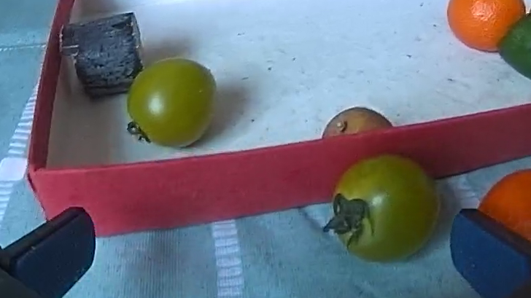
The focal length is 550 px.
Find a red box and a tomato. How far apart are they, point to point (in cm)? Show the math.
Red box: pixel (303, 28), depth: about 29.9 cm
Tomato: pixel (384, 199), depth: about 15.8 cm
Gap in the image plane: about 6.6 cm
Depth gap = 29.9 - 15.8 = 14.1 cm
Total distance = sqrt(gap in the image plane^2 + depth gap^2) = sqrt(6.6^2 + 14.1^2) = 15.6 cm
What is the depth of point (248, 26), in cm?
29.9
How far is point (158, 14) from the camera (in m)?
0.314
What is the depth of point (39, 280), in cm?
10.2
